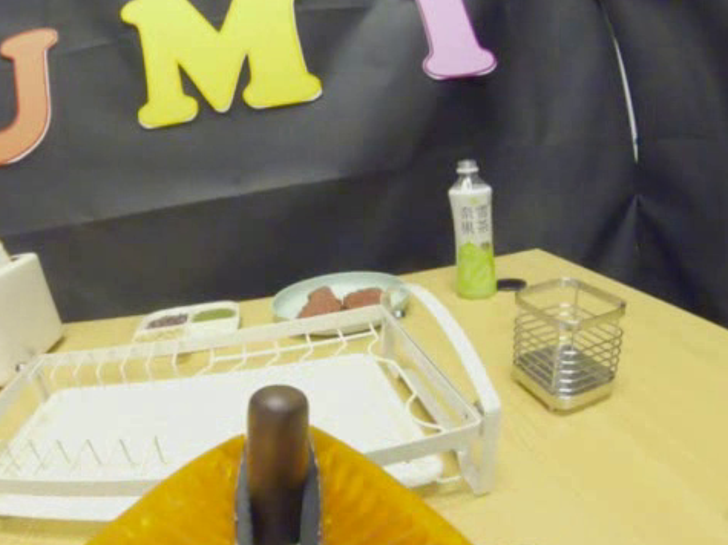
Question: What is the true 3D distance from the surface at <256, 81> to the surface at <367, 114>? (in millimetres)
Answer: approximately 214 millimeters

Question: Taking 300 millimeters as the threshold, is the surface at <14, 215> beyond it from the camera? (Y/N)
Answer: Y

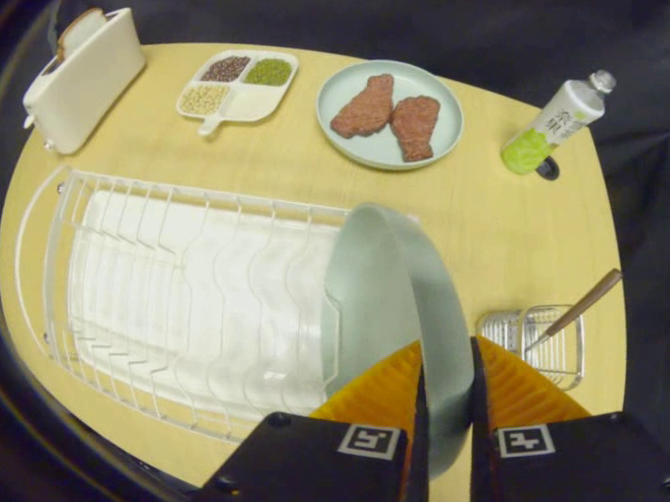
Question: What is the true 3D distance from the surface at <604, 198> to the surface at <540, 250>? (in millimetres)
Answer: approximately 224 millimeters

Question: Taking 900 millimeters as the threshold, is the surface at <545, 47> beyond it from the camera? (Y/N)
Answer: N

